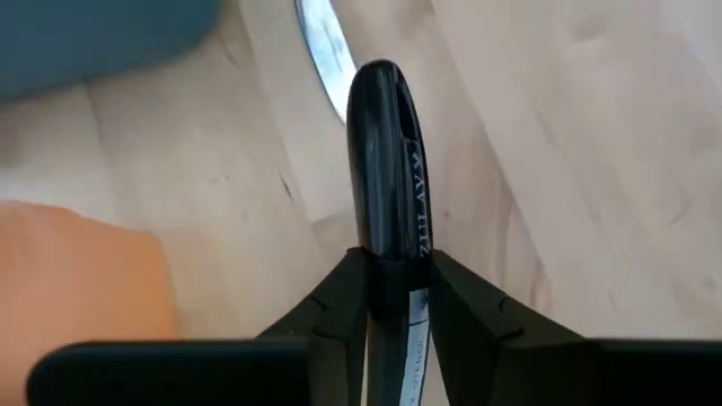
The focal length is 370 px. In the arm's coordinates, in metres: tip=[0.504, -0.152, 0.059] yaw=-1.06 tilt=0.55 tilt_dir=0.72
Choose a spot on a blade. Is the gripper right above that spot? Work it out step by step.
Blade: pixel (322, 32)
Going straight down, the gripper lands at: (397, 270)
Offset right in the picture: about -0.037 m
Offset up in the picture: about 0.117 m
Picture right, in the arm's axes = (cos(yaw), sin(yaw)) = (cos(-1.06), sin(-1.06)) = (0.489, -0.872)
Picture up, in the arm's axes = (-sin(yaw), cos(yaw)) = (0.872, 0.489)
Move = offset right * picture right + offset up * picture up = -0.037 * (0.489, -0.872) + 0.117 * (0.872, 0.489) = (0.084, 0.089) m
New position = tip + move = (0.504, -0.152) + (0.084, 0.089) = (0.588, -0.063) m
Length of the move = sqrt(0.084^2 + 0.089^2) = 0.122 m
Lined up (within 0.02 m)? 0.122 >= 0.02, so no
